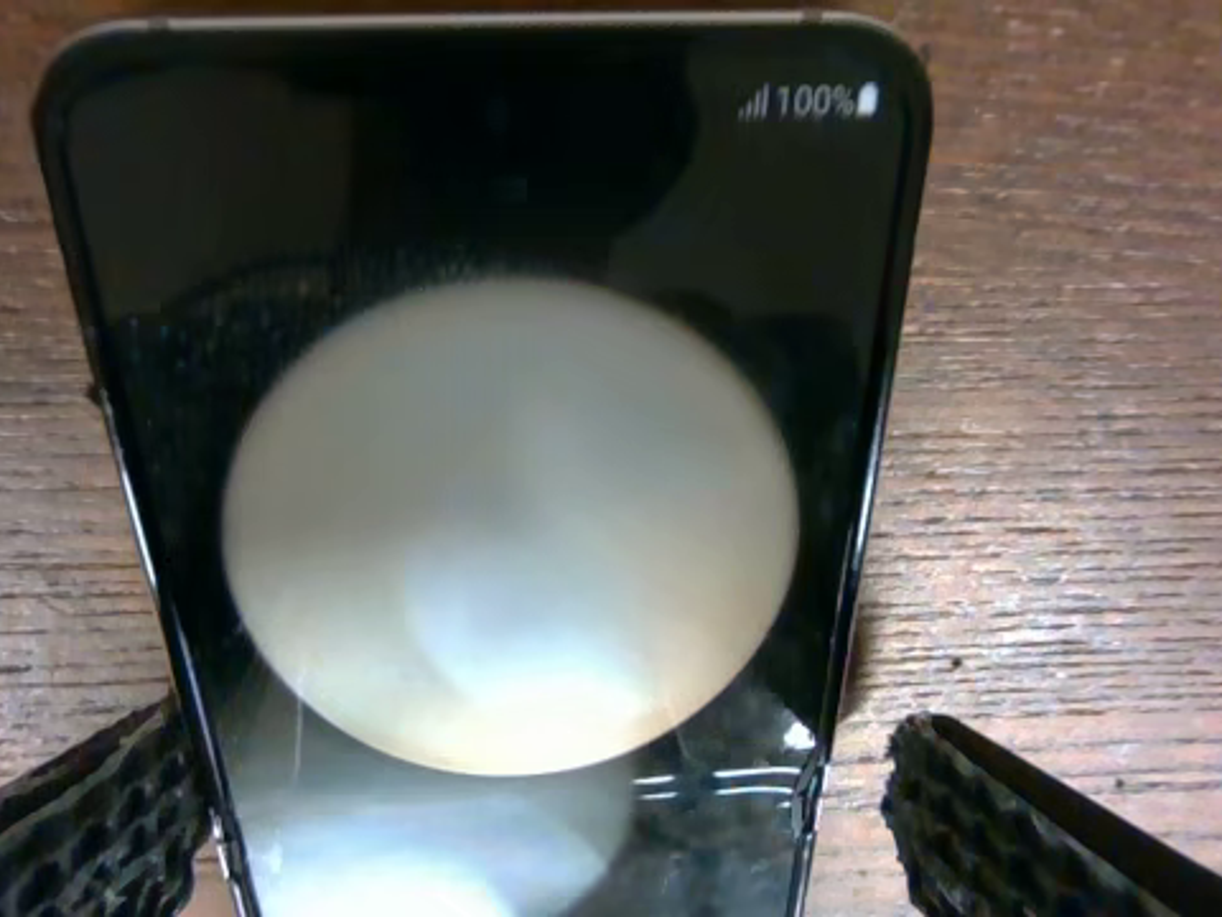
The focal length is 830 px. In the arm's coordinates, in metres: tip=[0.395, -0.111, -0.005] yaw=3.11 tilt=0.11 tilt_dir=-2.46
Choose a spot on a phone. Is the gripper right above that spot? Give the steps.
Phone: at (518, 510)
Where the gripper would land: (560, 753)
Gap right in the picture: about -0.004 m
Gap up in the picture: about 0.033 m
Picture right, in the arm's axes = (cos(yaw), sin(yaw)) = (cos(3.11), sin(3.11)) = (-1.000, 0.032)
Picture up, in the arm's axes = (-sin(yaw), cos(yaw)) = (-0.032, -1.000)
Move = gap right * picture right + gap up * picture up = -0.004 * (-1.000, 0.032) + 0.033 * (-0.032, -1.000) = (0.003, -0.033) m
Target = tip + move = (0.395, -0.111) + (0.003, -0.033) = (0.398, -0.144) m
Length of the move = sqrt(0.003^2 + (-0.033)^2) = 0.033 m
Lined up (within 0.02 m)? 0.033 >= 0.02, so no
